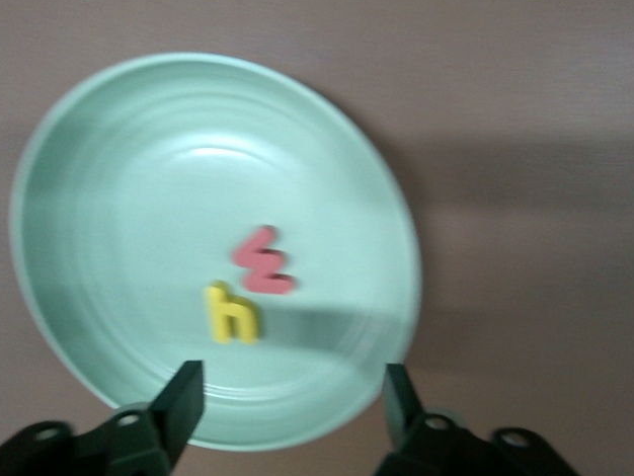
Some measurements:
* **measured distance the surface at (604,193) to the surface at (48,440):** 223 mm
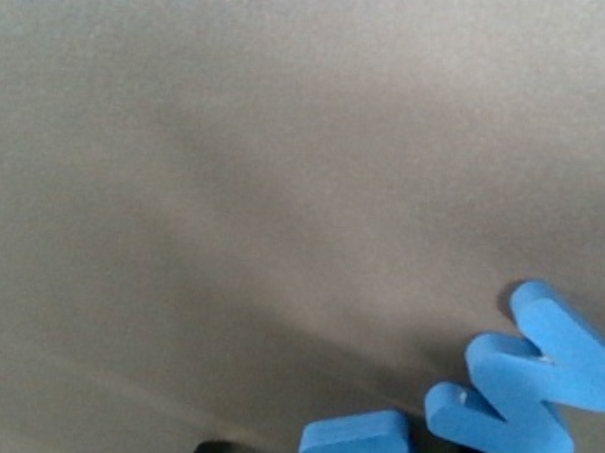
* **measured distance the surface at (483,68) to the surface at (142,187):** 67 mm
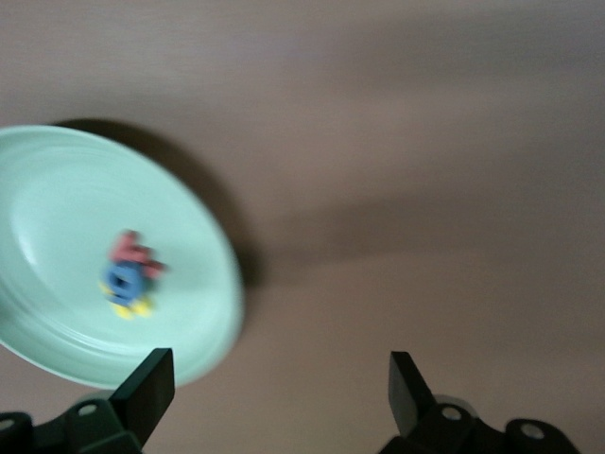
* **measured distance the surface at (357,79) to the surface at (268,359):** 213 mm
